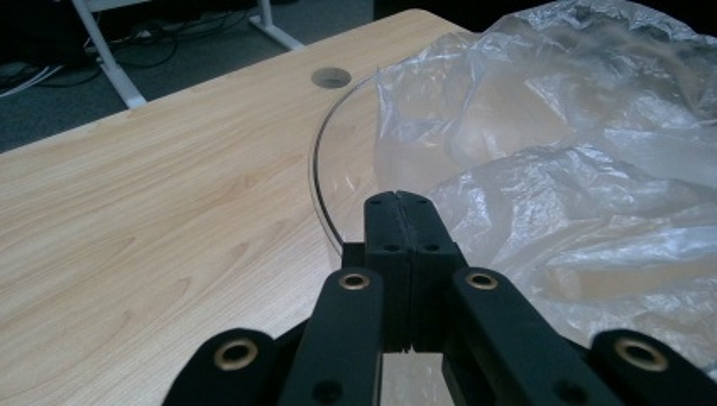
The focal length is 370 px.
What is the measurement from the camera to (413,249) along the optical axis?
8.3 cm

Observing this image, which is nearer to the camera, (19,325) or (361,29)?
(19,325)

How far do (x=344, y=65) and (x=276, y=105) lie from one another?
0.12 m

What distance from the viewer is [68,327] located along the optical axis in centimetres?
24.7

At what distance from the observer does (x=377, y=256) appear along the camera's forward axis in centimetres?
8.2

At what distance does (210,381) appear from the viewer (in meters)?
0.05

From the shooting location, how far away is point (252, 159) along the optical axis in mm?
358

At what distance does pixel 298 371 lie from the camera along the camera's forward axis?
50 mm

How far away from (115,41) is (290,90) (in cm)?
182.0

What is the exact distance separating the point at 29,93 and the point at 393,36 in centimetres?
166.4

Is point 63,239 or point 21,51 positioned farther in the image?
point 21,51

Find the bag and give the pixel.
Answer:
(574, 170)

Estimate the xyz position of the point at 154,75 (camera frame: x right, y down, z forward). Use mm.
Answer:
(-888, -558, 1586)

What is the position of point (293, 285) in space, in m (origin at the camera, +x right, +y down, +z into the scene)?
(-0.049, 0.061, 0.275)

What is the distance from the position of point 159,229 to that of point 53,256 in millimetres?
77

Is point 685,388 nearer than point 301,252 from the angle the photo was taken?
Yes

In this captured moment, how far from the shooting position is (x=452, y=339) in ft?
0.26

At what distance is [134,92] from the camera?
1.45 metres
